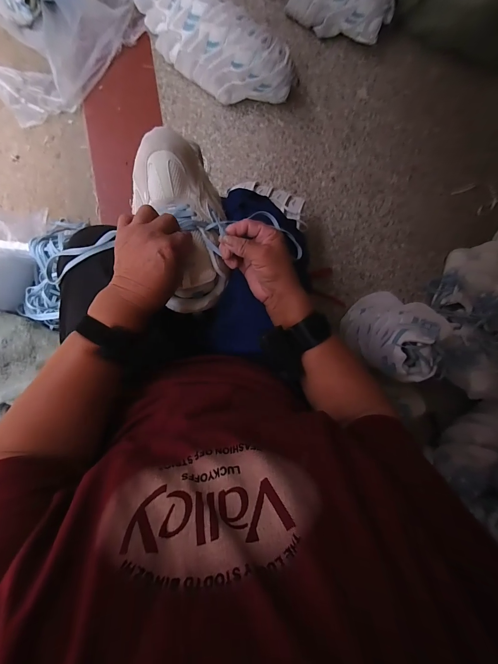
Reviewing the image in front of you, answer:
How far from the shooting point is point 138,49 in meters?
0.795

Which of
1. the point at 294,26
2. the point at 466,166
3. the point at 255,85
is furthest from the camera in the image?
the point at 466,166

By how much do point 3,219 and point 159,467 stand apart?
2.536 ft

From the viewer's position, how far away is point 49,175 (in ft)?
2.678

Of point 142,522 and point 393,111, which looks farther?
point 393,111

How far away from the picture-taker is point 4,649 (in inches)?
4.91

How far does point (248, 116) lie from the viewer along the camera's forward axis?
0.842 meters

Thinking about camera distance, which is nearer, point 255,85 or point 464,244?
point 255,85

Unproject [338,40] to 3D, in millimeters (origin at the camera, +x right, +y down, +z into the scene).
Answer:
(279, -909, 870)

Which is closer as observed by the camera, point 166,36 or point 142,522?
point 142,522

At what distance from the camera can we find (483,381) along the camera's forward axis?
72.9 cm

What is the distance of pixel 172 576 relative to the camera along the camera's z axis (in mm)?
167

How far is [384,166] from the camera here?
2.917ft

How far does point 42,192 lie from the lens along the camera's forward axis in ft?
2.675

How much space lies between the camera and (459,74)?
2.992 feet

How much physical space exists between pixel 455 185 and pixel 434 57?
41.5 centimetres

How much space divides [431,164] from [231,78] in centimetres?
68.2

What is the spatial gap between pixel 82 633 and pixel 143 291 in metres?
0.260

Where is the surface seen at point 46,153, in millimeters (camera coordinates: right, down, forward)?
(-595, -525, 817)

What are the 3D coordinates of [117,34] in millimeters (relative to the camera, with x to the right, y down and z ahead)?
(-366, -828, 774)

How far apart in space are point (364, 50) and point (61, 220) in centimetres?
107.3

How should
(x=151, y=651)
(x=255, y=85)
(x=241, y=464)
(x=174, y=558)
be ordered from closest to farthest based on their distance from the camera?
(x=151, y=651) < (x=174, y=558) < (x=241, y=464) < (x=255, y=85)

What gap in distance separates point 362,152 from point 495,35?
0.558m
